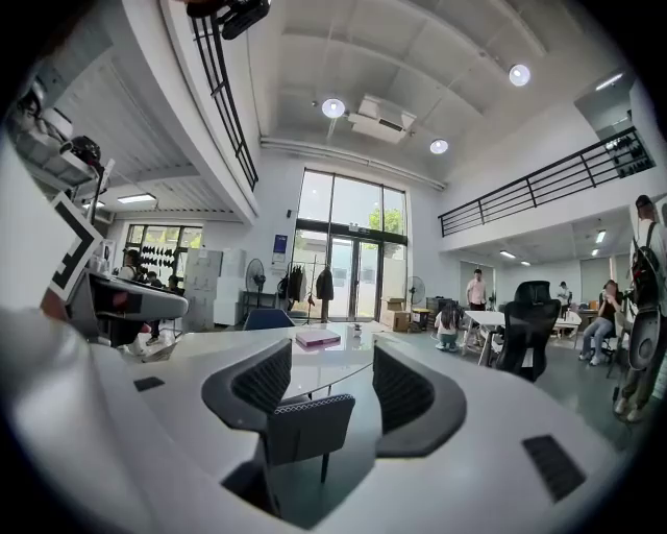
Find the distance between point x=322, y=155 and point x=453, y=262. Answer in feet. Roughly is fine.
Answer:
The distance separating point x=322, y=155 and point x=453, y=262 is roughly 18 feet.
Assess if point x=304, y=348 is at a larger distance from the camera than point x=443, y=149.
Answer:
No
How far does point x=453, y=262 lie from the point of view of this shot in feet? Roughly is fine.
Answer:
The camera is separated from point x=453, y=262 by 16 feet.
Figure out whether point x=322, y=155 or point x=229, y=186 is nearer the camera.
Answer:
From the camera's viewpoint, the closer of point x=229, y=186 and point x=322, y=155 is point x=229, y=186.
